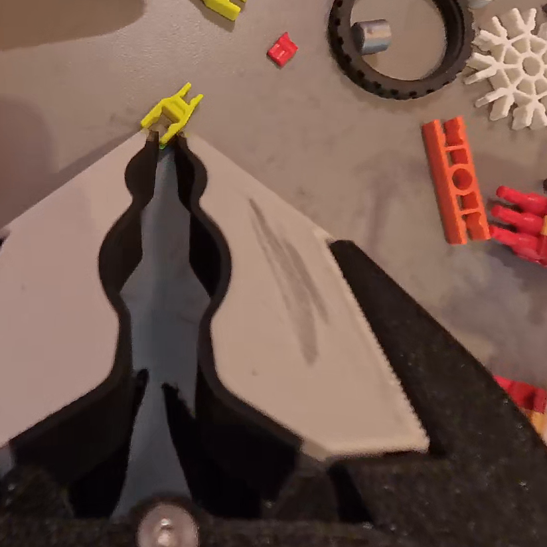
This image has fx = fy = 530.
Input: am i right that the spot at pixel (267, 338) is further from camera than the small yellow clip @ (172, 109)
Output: no
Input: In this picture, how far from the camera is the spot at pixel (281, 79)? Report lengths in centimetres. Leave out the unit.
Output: 15.8
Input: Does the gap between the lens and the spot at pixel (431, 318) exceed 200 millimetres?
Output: no
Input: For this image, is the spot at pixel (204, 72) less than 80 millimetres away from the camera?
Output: no
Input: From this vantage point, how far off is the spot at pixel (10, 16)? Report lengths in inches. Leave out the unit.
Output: 5.2
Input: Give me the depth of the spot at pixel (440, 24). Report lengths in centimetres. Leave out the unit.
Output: 17.4
